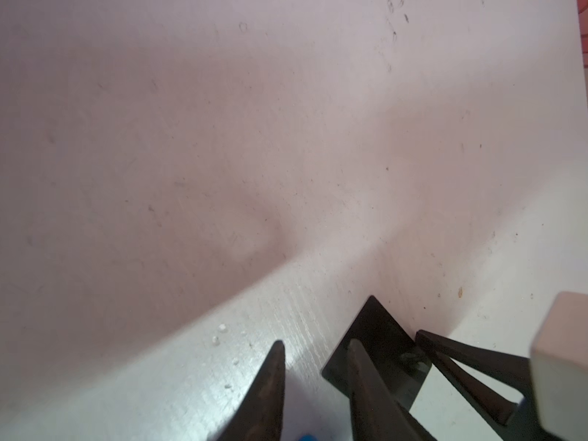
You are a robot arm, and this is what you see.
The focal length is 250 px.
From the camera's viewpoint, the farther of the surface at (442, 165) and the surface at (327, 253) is the surface at (442, 165).
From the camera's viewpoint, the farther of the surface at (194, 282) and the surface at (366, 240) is the surface at (366, 240).
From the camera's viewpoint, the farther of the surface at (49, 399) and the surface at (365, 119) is the surface at (365, 119).
